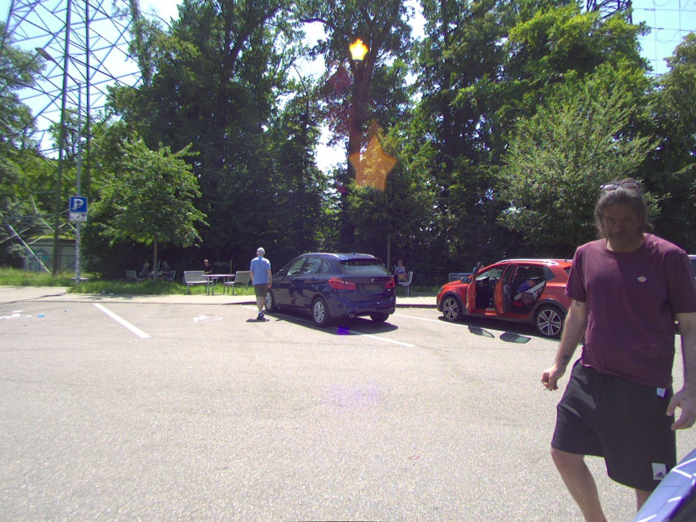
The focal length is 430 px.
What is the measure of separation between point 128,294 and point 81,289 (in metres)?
2.14

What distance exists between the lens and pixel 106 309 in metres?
11.8

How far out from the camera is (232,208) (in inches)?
1067

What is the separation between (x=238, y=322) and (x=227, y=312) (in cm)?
178

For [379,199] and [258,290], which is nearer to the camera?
[258,290]

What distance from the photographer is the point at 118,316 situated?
10.4 metres

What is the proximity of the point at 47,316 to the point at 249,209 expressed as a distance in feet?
56.5

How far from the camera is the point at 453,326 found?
9.35 m

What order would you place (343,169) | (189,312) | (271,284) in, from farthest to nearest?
(343,169)
(189,312)
(271,284)

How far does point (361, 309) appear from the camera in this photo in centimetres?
892

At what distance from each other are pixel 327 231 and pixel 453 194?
9.44 meters

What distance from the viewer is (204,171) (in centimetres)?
2672

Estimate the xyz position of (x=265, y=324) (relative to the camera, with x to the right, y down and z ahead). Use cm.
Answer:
(-179, 132, 936)

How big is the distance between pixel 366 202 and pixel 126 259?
20.0 metres

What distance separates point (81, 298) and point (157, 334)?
8.36 metres

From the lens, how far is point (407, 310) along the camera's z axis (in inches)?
476

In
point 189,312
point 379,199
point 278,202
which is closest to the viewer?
point 189,312

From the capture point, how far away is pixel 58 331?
27.0 feet

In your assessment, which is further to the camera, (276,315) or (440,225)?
(440,225)

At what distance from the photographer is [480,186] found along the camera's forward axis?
25.3m

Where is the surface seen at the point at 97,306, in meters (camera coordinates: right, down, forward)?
(-7.36, 1.27, 12.56)

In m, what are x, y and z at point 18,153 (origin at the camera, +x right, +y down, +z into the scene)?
(-38.47, -12.10, 49.54)

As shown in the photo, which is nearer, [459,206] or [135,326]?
[135,326]
